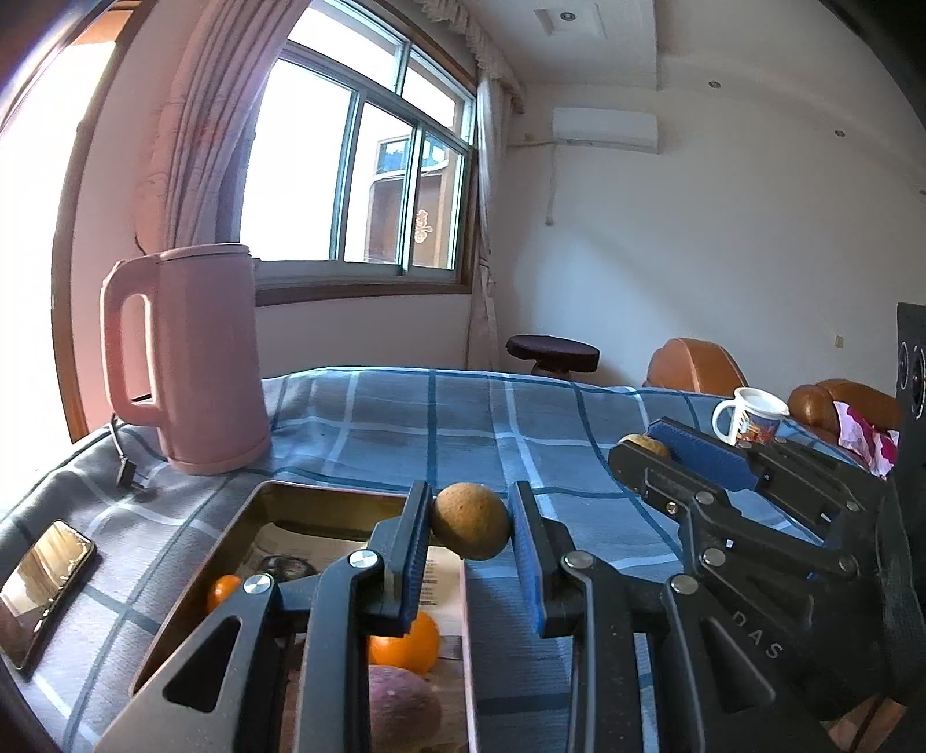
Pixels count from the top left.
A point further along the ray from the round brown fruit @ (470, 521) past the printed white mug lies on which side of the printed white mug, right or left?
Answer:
right
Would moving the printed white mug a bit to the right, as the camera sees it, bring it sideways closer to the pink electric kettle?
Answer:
no
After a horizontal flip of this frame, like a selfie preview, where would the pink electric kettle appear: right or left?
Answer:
right
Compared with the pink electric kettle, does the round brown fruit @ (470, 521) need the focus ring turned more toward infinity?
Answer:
no
